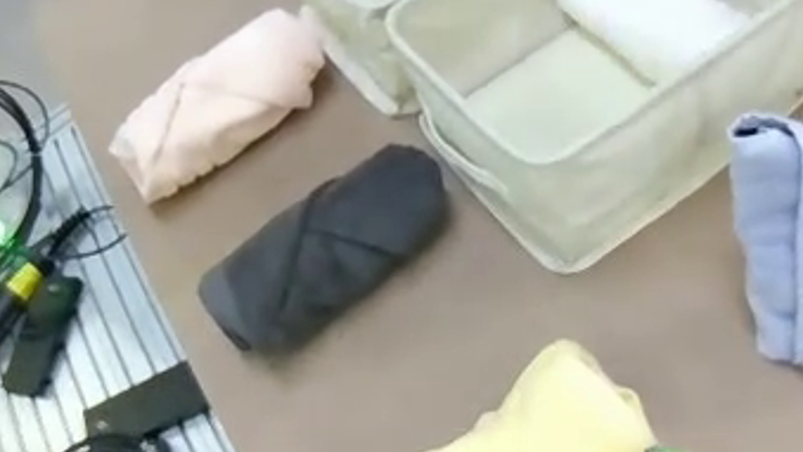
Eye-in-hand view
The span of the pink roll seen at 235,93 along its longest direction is 0.213m.
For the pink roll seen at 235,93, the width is 0.100m.
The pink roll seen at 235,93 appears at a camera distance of 0.765m.
